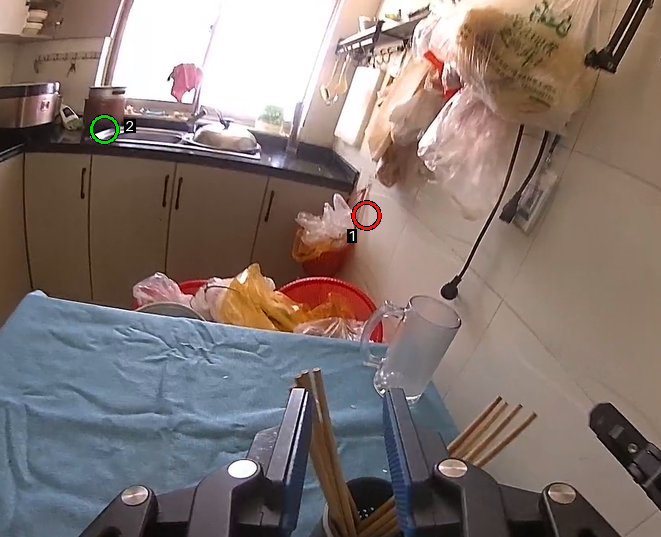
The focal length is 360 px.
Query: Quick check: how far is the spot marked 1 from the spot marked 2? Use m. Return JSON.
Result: {"result_m": 1.31}
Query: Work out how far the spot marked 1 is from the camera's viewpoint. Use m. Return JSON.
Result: {"result_m": 1.27}
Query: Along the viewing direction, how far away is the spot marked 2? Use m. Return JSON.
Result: {"result_m": 1.40}
